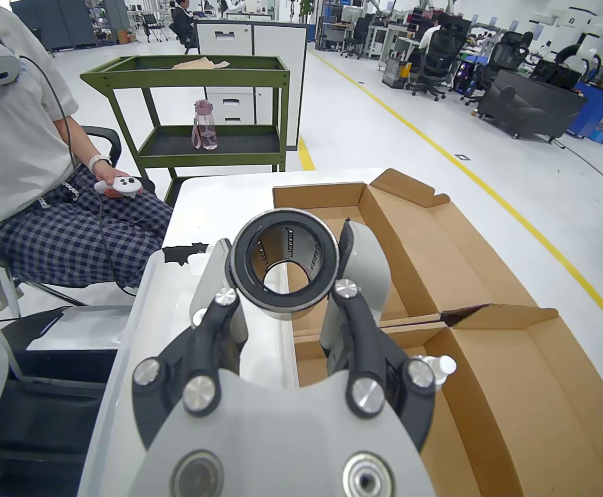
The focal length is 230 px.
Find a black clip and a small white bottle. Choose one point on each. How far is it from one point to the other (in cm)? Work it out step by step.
Black clip: at (181, 252), depth ≈ 33.5 cm
Small white bottle: at (440, 364), depth ≈ 19.3 cm
Gap in the image plane ≈ 31.4 cm
Depth gap = 33.5 - 19.3 = 14.2 cm
Straight-line distance = √(gap in the image plane² + depth gap²) = √(31.4² + 14.2²) = 34.5 cm
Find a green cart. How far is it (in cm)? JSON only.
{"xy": [188, 78], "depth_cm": 74.8}
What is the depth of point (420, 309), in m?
0.335
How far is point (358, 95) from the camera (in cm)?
320.4
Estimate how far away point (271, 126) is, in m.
1.256
